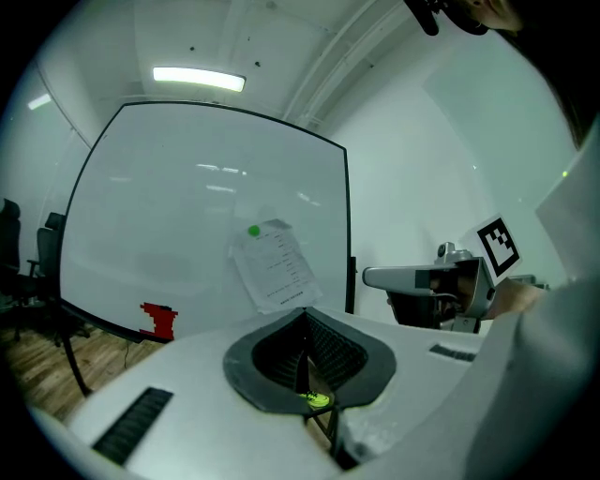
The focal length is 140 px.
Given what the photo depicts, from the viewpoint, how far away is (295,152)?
547mm

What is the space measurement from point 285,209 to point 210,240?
0.265m

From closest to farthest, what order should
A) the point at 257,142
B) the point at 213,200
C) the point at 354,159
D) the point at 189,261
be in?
the point at 189,261, the point at 213,200, the point at 257,142, the point at 354,159

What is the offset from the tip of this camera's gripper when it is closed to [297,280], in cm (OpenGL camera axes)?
(-1.8, -8.6, -34.8)

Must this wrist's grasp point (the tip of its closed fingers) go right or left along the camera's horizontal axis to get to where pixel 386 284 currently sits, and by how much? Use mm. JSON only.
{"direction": "right", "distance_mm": 84}

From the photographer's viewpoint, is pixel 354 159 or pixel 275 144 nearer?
pixel 275 144

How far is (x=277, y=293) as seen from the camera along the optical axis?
1.405ft

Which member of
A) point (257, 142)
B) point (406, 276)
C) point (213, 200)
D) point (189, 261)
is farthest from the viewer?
point (257, 142)

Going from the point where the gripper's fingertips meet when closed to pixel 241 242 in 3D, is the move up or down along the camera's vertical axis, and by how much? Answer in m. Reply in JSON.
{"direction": "up", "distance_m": 0.043}

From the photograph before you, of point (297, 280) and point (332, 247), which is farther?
point (332, 247)

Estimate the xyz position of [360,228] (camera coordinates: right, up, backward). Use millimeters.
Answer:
(501, 90, -1129)

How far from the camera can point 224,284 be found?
1.234 feet

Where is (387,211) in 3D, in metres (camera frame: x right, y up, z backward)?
(0.635, 0.202, -0.928)

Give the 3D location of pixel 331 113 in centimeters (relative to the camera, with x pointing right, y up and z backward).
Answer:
(50.2, 204.6, -183.5)

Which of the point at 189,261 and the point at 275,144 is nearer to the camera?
the point at 189,261

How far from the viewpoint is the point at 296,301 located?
44.3cm

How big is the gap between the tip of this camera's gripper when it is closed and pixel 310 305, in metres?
0.396

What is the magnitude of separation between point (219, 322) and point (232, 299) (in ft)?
0.272

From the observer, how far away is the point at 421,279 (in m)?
0.111

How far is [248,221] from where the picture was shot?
1.421ft

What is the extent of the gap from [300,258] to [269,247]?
11.1 cm

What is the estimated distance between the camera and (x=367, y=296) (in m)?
0.951

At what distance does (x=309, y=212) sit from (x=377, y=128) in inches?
51.63

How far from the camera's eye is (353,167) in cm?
130.4

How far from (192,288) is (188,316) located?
0.087 metres

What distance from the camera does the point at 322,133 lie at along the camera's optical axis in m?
2.005

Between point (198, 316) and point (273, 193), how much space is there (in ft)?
1.512
